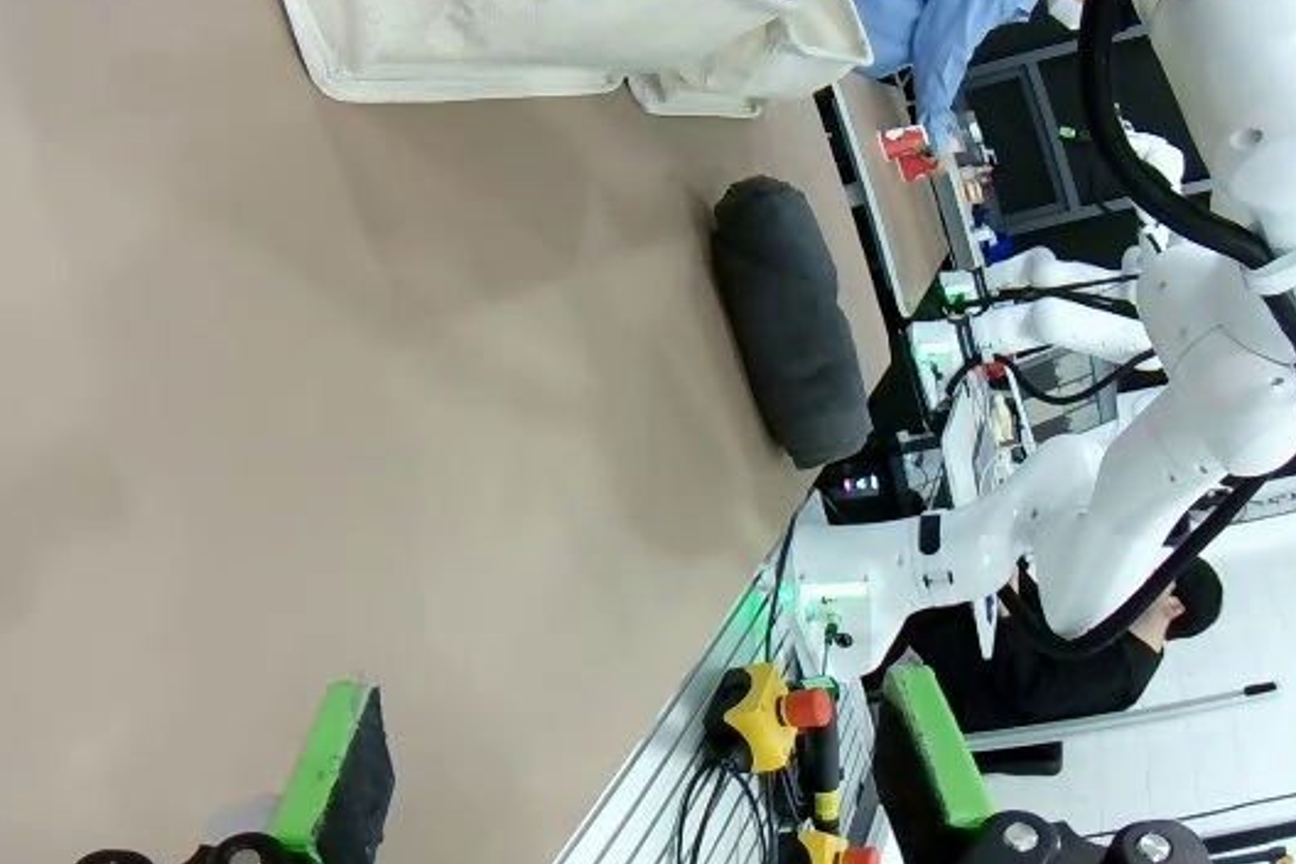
Q1. How long would the dark grey towel at 776,276 be if I held it up to a ruler?
A1. 20.9cm

Q2. Planning a pinch grasp on the dark grey towel at 776,276: how wide is it?
A2. 7.6cm

Q3. The dark grey towel at 776,276 is how far from the camera?
A3. 60.3cm

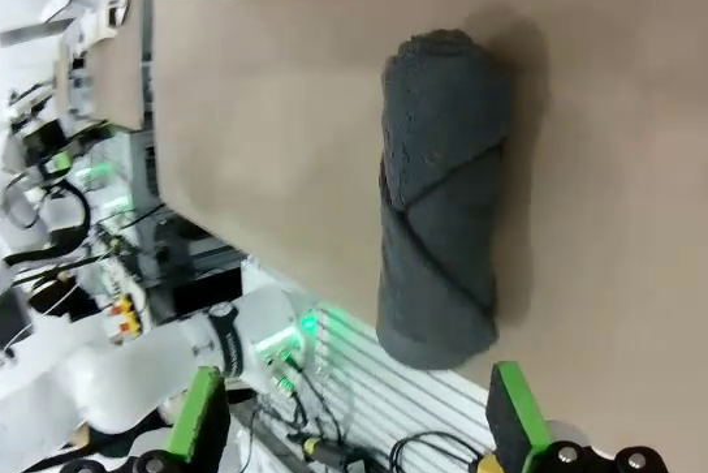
Q4. The dark grey towel at 447,89 is how far from the camera?
A4. 23.4cm

